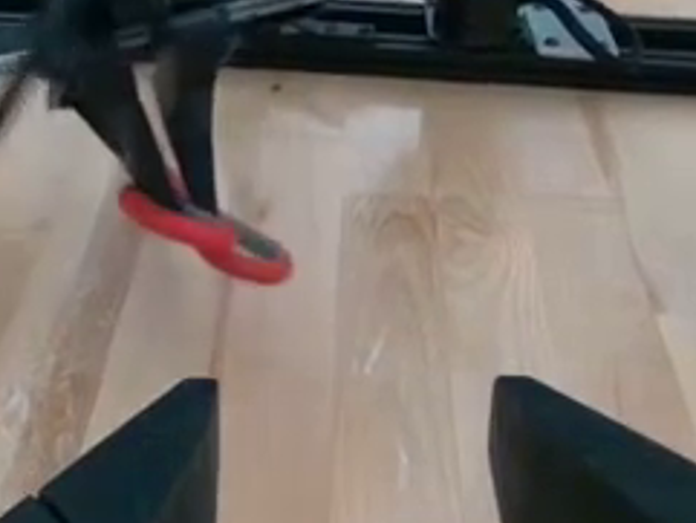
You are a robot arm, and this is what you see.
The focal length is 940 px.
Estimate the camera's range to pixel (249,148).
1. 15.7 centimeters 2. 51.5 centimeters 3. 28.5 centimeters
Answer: 2. 51.5 centimeters
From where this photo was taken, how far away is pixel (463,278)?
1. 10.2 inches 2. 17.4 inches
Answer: 2. 17.4 inches
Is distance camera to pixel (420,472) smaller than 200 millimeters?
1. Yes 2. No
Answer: 2. No
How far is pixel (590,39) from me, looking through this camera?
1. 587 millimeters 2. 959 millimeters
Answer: 1. 587 millimeters
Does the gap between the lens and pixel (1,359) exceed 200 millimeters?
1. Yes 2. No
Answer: 1. Yes
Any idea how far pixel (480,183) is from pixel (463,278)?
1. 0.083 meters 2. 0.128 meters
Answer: 1. 0.083 meters
